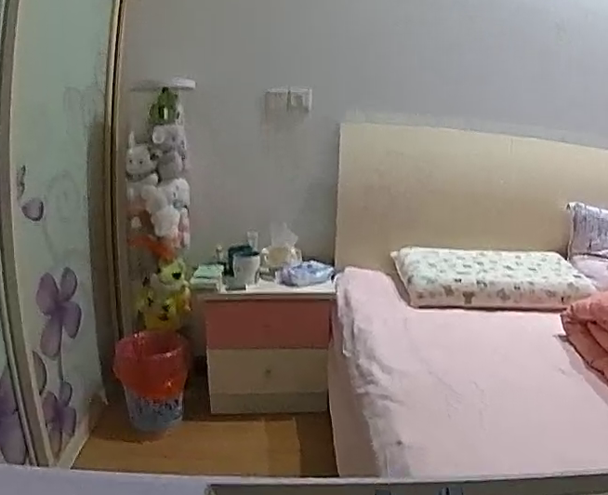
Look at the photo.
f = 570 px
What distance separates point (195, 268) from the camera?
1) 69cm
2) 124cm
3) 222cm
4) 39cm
3

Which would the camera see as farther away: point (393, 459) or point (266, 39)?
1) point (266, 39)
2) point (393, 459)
1

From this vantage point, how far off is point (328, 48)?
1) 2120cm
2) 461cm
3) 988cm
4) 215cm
4

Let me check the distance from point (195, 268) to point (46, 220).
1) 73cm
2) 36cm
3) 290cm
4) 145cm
1

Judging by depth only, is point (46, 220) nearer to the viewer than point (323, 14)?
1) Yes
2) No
1

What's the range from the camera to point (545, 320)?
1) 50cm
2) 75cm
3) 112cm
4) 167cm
4

